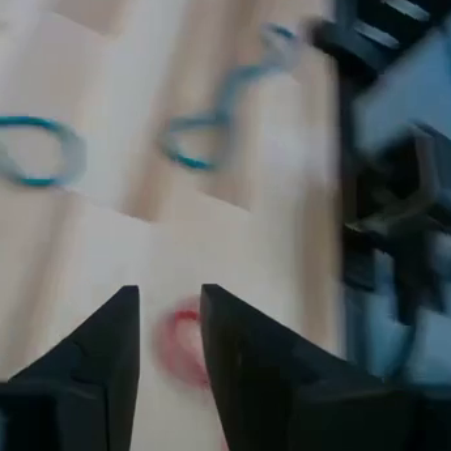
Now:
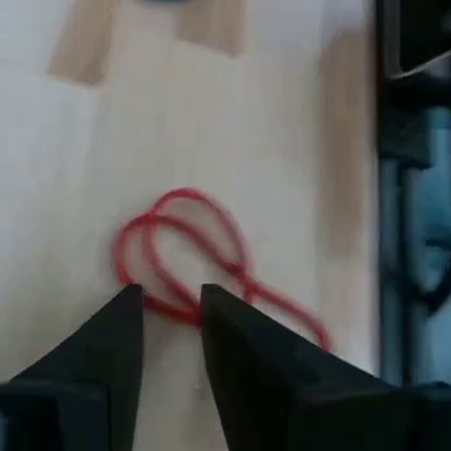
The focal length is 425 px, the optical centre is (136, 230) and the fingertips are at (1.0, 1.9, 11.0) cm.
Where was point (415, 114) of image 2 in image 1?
[365, 253]
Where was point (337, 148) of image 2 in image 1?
[311, 272]
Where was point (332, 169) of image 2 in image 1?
[307, 286]
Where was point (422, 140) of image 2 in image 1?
[370, 270]
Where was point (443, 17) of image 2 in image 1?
[373, 191]
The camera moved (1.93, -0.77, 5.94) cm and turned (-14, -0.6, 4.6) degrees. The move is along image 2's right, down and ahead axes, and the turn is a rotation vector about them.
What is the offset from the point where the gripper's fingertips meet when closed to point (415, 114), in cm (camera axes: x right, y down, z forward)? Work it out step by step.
Same point in image 1: (365, 253)
Lens distortion: small
With the camera's turn undone = (365, 253) rotated by (14, 0.6, -4.6) degrees = (373, 129)
Parallax in x = 373 - 415 = -42 px
Pixels from centre = 373 - 136 = 237 px
Depth = (focal length × move right - pixels from centre × move ahead) / parallax = (425 × 1.93 - 237 × 5.94) / (-42) = (820.25 - 1407.78) / (-42) = -587.53 / (-42) = 14.0 cm
Right of the camera = (x - centre x) × depth / focal length = (415 - 136) × 14.0 / 425 = 9.2 cm
Down from the camera = (y - centre y) × depth / focal length = (114 - 230) × 14.0 / 425 = -3.8 cm
Offset = (right, down, depth) - fingertips = (9.2, -3.8, 14.0) - (1.0, 1.9, 11.0) = (8.2, -5.7, 3.0) cm
Between the fingers? no
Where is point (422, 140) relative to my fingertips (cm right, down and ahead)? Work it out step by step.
Same point in image 1: (370, 270)
Lens distortion: small
With the camera's turn undone = (370, 270) rotated by (14, 0.6, -4.6) degrees = (377, 146)
Parallax in x = 377 - 422 = -45 px
Pixels from centre = 377 - 136 = 241 px
Depth = (focal length × move right - pixels from centre × move ahead) / parallax = (425 × 1.93 - 241 × 5.94) / (-45) = (820.25 - 1431.54) / (-45) = -611.29 / (-45) = 13.6 cm
Right of the camera = (x - centre x) × depth / focal length = (422 - 136) × 13.6 / 425 = 9.2 cm
Down from the camera = (y - centre y) × depth / focal length = (140 - 230) × 13.6 / 425 = -2.9 cm
Offset = (right, down, depth) - fingertips = (9.2, -2.9, 13.6) - (1.0, 1.9, 11.0) = (8.2, -4.8, 2.6) cm
Between the fingers? no
